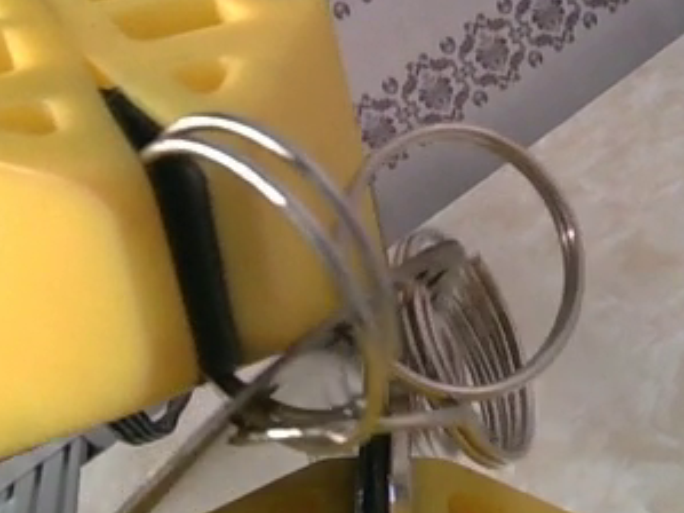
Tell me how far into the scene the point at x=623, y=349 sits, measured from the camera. 50.1 centimeters
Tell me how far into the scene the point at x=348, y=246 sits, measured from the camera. 7.0 centimeters
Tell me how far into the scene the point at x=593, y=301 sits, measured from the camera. 54.7 centimeters
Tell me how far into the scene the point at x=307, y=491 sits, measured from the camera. 8.5 centimeters
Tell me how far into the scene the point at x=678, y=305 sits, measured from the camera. 50.1 centimeters
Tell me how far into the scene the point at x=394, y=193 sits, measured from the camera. 77.7 centimeters
